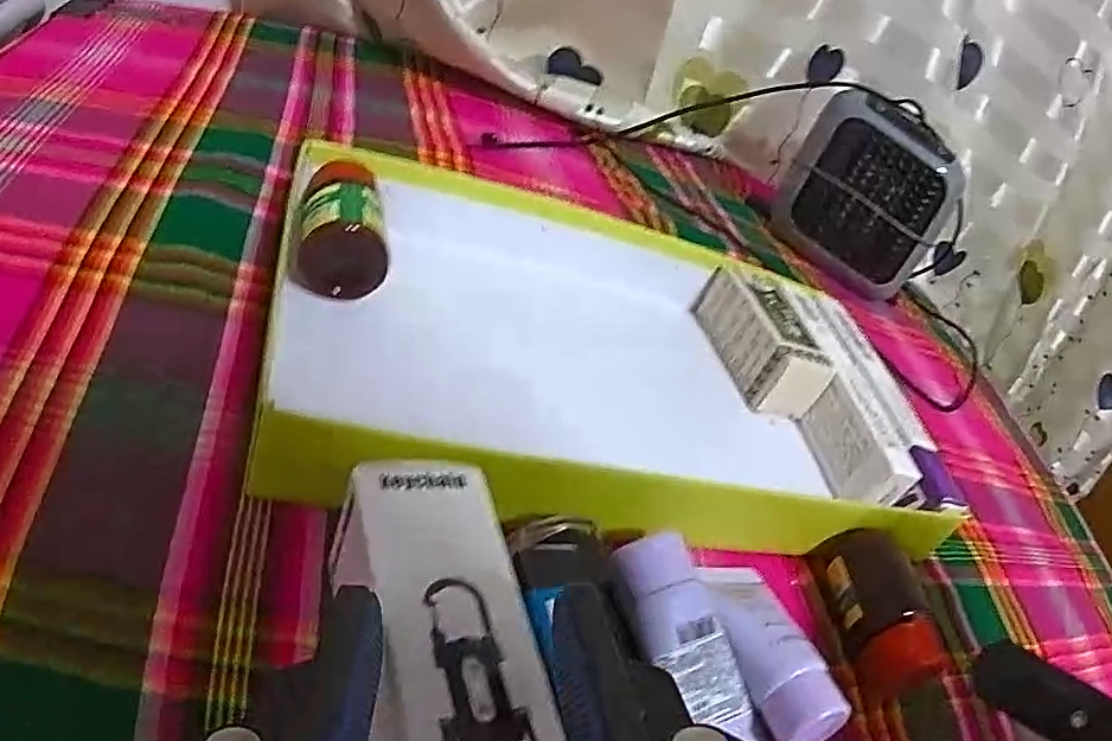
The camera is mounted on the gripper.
Input: Which direction, right or left, should a viewer glance to move from the red cap seen at column 908, row 656 over to the small brown bottle seen at column 343, row 260 in this picture?
Output: Left.
Input: Spin the picture a full turn in its own plane. Which side of the small brown bottle seen at column 343, row 260 is the red cap seen at column 908, row 656 on then, left or right?
Output: Right.
